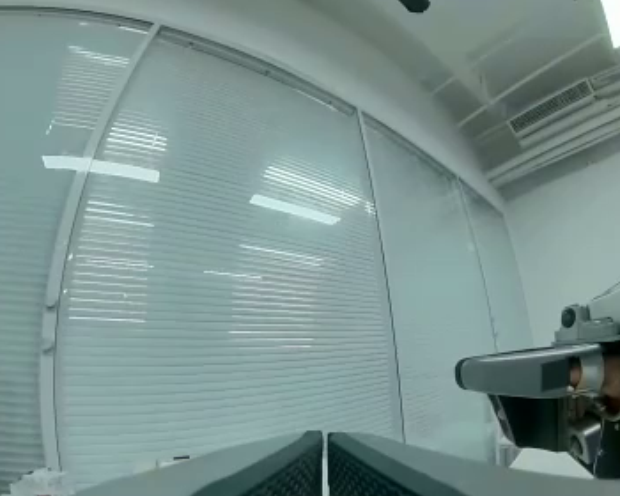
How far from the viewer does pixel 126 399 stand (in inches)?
18.97

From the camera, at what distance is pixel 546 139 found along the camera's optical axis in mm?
1991

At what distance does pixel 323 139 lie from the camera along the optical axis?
3.988 ft

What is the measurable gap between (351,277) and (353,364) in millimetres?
321

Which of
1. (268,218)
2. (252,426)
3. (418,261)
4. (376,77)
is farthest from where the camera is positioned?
(376,77)

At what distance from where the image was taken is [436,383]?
103.3 cm

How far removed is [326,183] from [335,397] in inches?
32.25

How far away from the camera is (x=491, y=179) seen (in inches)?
98.48

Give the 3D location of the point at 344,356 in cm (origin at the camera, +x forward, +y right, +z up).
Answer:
(83.8, 11.6, -36.3)

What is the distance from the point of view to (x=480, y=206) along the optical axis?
2134 mm

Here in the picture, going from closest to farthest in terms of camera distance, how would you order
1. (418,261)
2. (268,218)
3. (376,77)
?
(268,218)
(418,261)
(376,77)

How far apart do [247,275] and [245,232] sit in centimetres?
13.8

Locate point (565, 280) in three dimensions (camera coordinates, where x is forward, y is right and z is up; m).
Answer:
(1.923, 2.403, -0.185)

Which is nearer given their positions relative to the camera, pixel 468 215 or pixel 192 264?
pixel 192 264

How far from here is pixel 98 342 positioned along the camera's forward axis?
0.501 metres

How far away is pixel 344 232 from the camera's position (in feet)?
3.457

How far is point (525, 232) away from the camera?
2.363 meters

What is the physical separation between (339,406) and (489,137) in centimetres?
306.9

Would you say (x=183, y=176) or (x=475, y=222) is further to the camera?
(x=475, y=222)

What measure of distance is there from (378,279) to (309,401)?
56.2 centimetres

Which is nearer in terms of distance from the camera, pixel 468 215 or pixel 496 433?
pixel 496 433

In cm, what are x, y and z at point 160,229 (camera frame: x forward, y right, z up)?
(68.9, -40.5, 6.2)

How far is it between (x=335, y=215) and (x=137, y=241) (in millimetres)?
699
